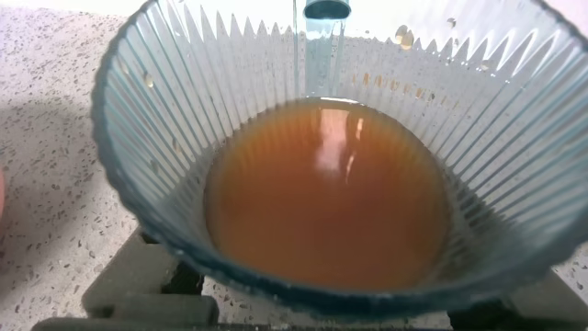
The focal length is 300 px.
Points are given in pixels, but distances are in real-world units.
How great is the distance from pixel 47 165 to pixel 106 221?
5.9 centimetres

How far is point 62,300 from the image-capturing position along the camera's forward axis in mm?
130

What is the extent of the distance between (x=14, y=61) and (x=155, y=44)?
0.22m

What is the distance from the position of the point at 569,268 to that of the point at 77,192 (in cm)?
24.5

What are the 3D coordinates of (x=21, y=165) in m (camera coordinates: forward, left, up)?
(0.171, 0.157, 0.002)

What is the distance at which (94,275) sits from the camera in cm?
13.6

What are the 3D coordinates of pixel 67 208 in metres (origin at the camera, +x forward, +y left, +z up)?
(0.155, 0.118, -0.021)

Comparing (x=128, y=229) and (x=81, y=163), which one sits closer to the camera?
(x=128, y=229)

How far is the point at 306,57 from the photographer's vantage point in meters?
0.13

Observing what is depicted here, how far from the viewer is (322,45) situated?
12.9cm

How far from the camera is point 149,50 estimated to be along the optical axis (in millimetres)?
90

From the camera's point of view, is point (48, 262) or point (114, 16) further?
point (114, 16)

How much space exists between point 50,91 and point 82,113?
0.04 m

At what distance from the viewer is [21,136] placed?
18.4 centimetres

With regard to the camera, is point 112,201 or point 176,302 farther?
point 112,201

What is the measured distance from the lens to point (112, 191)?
0.16m

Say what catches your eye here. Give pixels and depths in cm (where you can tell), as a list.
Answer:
- cup [332,157]
- liquid [327,192]
- handle [323,37]: 12.7 cm

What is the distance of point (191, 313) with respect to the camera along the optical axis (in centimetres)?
6.1
